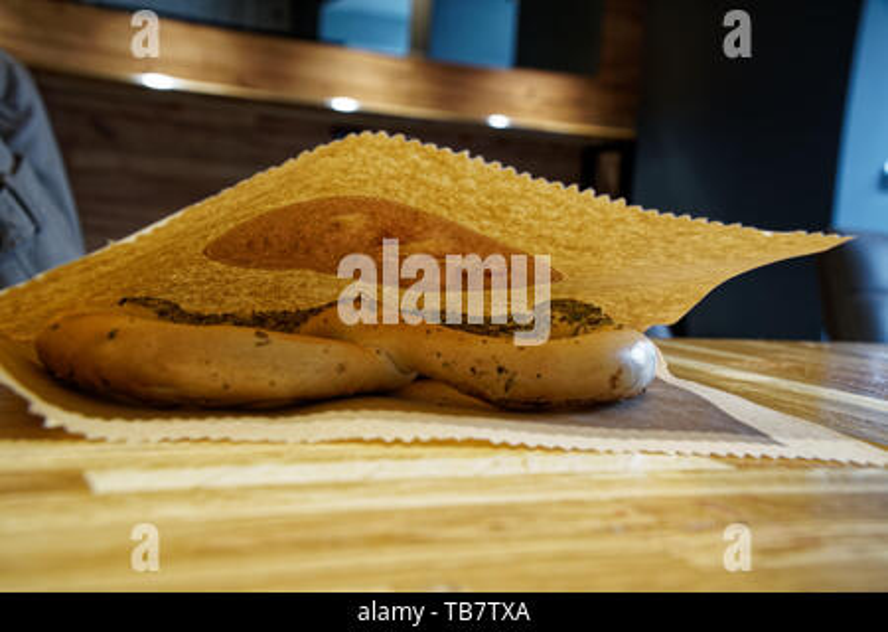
(1) longest dimension the baked pretzel seen at (338,356)
a) 11.6 centimeters
b) 7.9 centimeters
c) 17.0 centimeters
Solution: c
(2) How much distance separates the camera from the baked pretzel seen at (338,356)?
a) 31.6 centimeters
b) 45.0 centimeters
c) 64.1 centimeters
d) 91.3 centimeters
Solution: a
